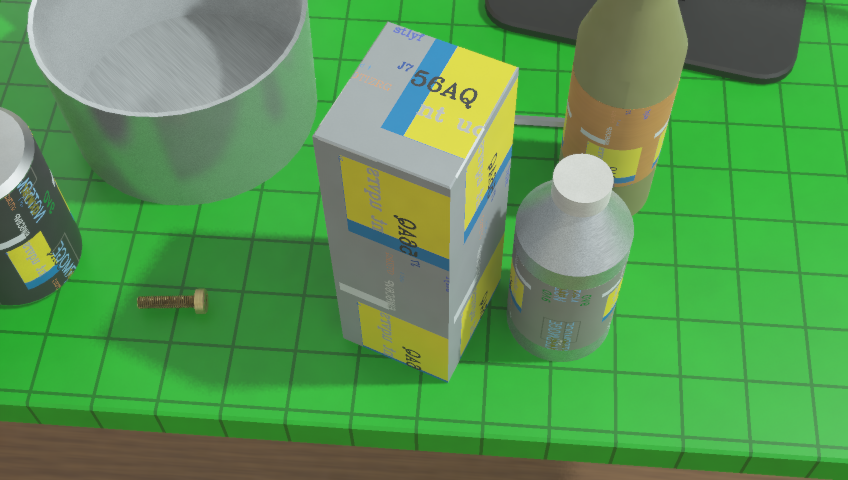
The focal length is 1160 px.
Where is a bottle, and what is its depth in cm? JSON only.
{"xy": [568, 261], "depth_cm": 59.7}
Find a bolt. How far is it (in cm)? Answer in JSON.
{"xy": [177, 301], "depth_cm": 69.8}
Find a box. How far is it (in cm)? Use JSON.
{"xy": [417, 195], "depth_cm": 52.5}
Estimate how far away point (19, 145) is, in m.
0.636
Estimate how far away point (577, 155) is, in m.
0.587
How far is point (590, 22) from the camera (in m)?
0.621
